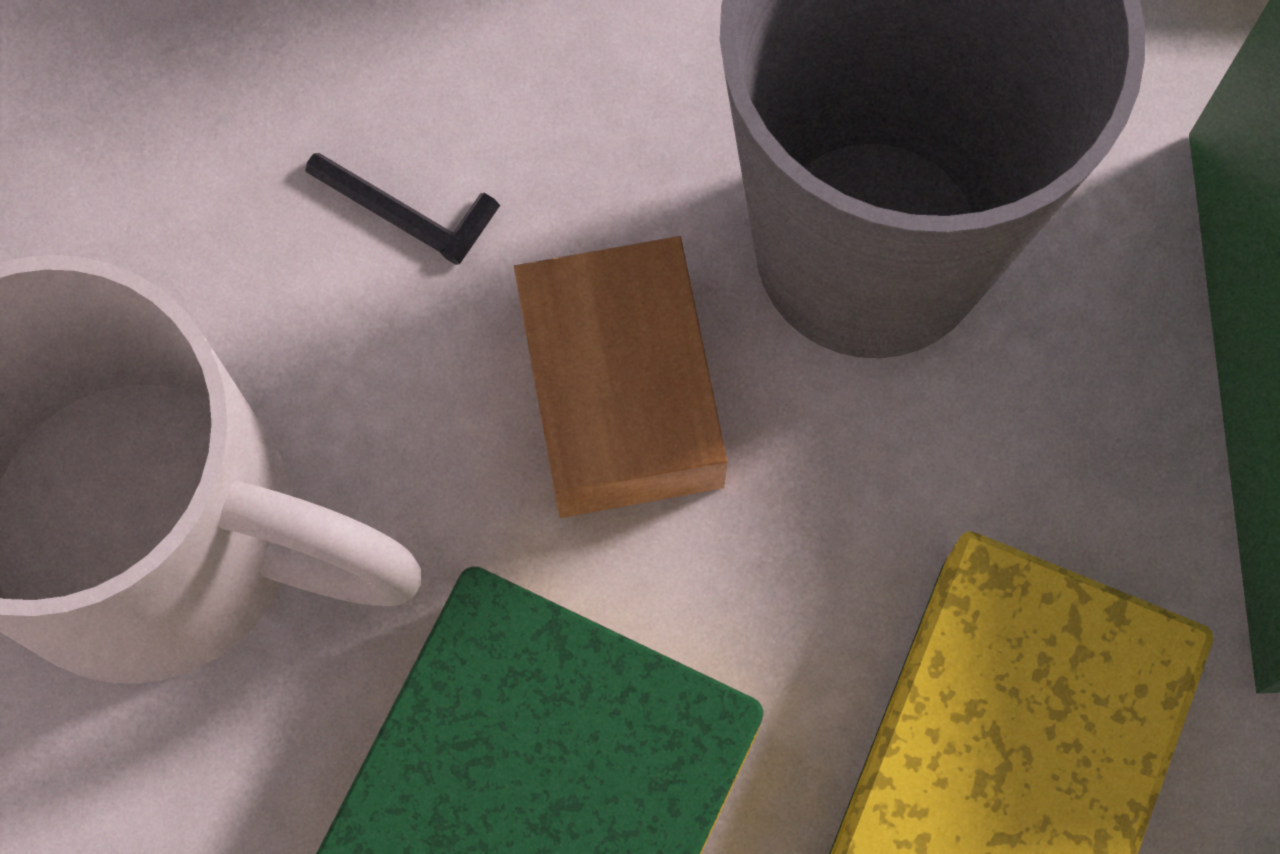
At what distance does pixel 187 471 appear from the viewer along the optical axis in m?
0.483

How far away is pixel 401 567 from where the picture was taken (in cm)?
42.3

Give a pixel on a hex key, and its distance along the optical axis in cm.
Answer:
(404, 213), 49.8 cm

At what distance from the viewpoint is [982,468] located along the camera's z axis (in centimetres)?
48.6

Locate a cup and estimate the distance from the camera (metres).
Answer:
(915, 148), 0.501 metres

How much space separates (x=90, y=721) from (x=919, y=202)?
223mm

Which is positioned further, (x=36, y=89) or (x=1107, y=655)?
(x=36, y=89)

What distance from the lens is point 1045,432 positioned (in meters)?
0.488

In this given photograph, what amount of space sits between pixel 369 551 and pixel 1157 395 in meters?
0.190

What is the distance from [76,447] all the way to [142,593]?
0.091 meters

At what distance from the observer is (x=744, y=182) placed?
43.9 centimetres

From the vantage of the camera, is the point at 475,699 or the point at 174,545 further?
the point at 475,699

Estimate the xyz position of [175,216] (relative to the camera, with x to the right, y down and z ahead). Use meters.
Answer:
(-0.110, -0.050, 0.504)

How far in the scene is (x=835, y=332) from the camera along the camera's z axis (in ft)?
1.560

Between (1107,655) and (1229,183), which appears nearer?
(1107,655)

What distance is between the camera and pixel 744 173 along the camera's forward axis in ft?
1.407

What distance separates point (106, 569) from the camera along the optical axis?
0.477 m

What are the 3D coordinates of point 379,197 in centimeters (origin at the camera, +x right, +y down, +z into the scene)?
(-6.1, -5.4, 49.9)

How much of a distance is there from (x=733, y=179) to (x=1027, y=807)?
0.537 feet
